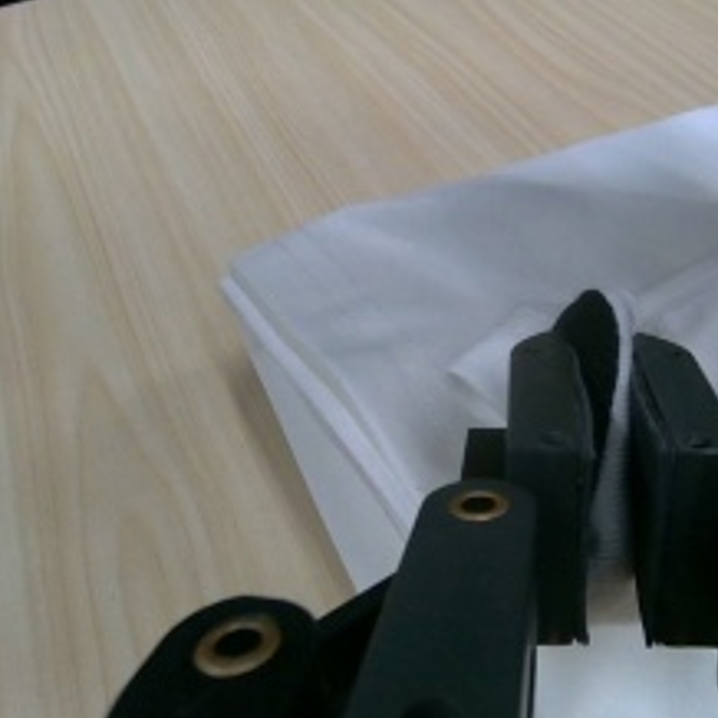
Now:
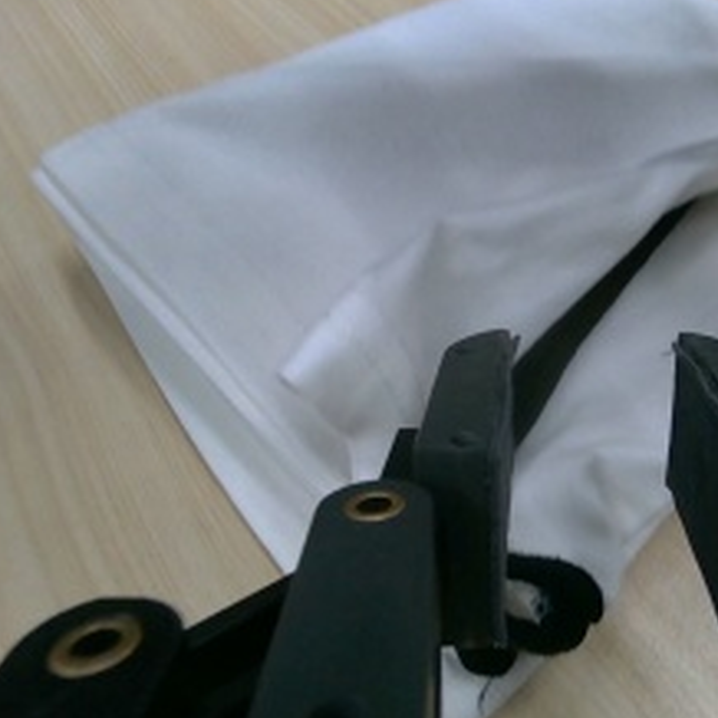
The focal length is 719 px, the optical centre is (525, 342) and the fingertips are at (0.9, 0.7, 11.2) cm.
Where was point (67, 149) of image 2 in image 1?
[255, 250]
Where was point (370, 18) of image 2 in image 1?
[557, 144]
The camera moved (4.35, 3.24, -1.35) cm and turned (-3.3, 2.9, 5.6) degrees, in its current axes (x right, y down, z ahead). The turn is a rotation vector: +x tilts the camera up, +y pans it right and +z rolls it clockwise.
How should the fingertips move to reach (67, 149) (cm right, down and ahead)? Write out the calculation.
In image 1: (255, 250)
Lens distortion: small
With the camera's turn undone = (255, 250) rotated by (3.3, -2.9, -5.6) degrees = (200, 235)
Disparity in x = 200 - 67 = 133 px
Pixels from centre = 200 - 525 = -325 px
Depth = (focal length * move right - pixels from centre * move ahead) / disparity = (719 * 4.35 - (-325) * (-1.35)) / 133 = (3127.65 - 438.75) / 133 = 2688.9 / 133 = 20.2 cm
Right of the camera ≈ -13.0 cm
Down from the camera ≈ -5.5 cm
From the fingertips = (right, down, depth) - fingertips = (-13.0, -5.5, 20.2) - (0.9, 0.7, 11.2) = (-13.9, -6.2, 9.0) cm
Between the fingers? no
